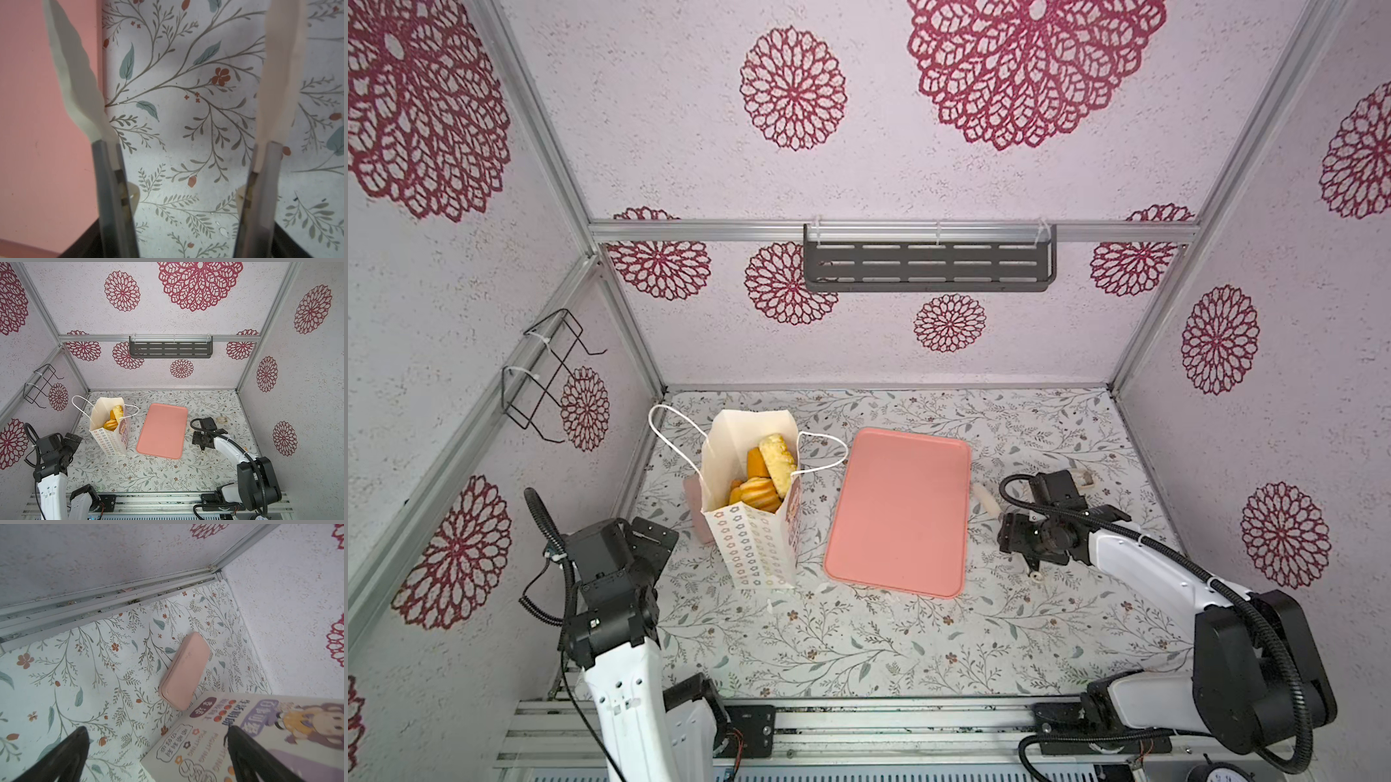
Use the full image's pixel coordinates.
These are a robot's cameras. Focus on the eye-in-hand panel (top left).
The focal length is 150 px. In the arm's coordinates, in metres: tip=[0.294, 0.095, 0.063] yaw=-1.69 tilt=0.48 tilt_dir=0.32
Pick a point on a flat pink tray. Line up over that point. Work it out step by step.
Flat pink tray: pixel (27, 103)
Spot straight below the gripper: (195, 172)
Gap right in the image ≈ -0.188 m
Gap up in the image ≈ 0.062 m
Image right, in the arm's axes = (cos(yaw), sin(yaw)) = (cos(-1.69), sin(-1.69)) = (-0.119, -0.993)
Image up, in the arm's axes = (-sin(yaw), cos(yaw)) = (0.993, -0.119)
Move = gap right · image right + gap up · image up = -0.188 · (-0.119, -0.993) + 0.062 · (0.993, -0.119) = (0.084, 0.179) m
Target = tip + move = (0.294, 0.095) + (0.084, 0.179) = (0.378, 0.274) m
Distance to move = √(0.084² + 0.179²) = 0.198 m
Already lined up (within 0.02 m)? 0.198 ≥ 0.02, so no
